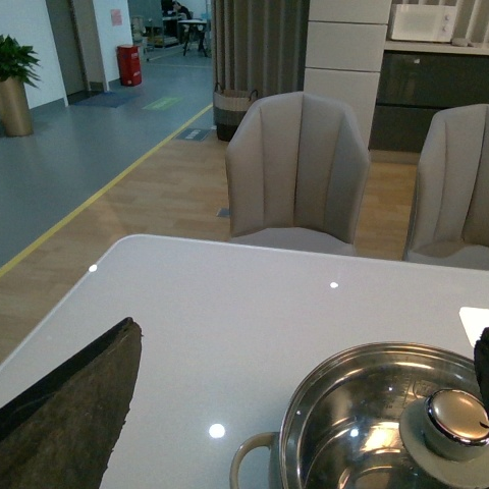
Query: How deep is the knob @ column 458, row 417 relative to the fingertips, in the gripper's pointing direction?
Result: The axial distance from the jaws to the knob @ column 458, row 417 is 10.0 centimetres.
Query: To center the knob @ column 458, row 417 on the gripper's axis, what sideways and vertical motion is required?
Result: Aligning the claw with the knob @ column 458, row 417 in the gripper's frame takes 11.8 centimetres right and 16.1 centimetres down.
